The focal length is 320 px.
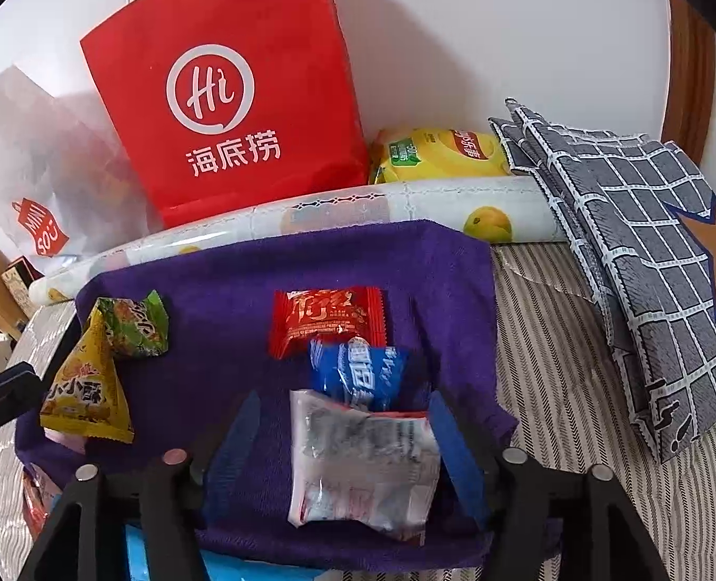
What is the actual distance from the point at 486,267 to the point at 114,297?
33.1 centimetres

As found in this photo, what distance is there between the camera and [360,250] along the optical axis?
22.9 centimetres

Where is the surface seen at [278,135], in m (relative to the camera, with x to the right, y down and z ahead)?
(-0.063, -0.127, 0.238)

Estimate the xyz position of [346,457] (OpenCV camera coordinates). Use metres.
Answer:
(-0.005, 0.070, 0.125)

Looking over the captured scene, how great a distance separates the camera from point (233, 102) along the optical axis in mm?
216

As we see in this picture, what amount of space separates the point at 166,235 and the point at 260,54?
0.175 meters

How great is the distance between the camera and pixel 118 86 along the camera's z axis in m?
0.187

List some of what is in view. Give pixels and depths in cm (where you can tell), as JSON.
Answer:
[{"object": "blue packet", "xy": [355, 370], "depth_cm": 16.2}, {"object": "grey checked cushion", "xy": [639, 260]}, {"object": "yellow pack", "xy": [87, 391], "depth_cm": 14.0}, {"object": "white packet", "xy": [366, 470], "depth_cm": 12.2}, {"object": "red packet", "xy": [324, 317], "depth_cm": 19.0}]

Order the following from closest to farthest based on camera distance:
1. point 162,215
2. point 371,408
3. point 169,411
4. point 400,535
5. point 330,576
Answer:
point 330,576, point 400,535, point 371,408, point 169,411, point 162,215

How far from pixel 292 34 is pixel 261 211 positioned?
0.143m

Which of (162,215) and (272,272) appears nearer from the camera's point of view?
(272,272)

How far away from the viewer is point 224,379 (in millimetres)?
189

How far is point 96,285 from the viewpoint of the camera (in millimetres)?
247

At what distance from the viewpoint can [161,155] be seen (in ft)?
0.813

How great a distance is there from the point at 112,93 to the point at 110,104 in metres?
0.012

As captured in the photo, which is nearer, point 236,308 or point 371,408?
point 371,408

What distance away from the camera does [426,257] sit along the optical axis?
0.211m

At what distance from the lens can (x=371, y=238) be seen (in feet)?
0.746
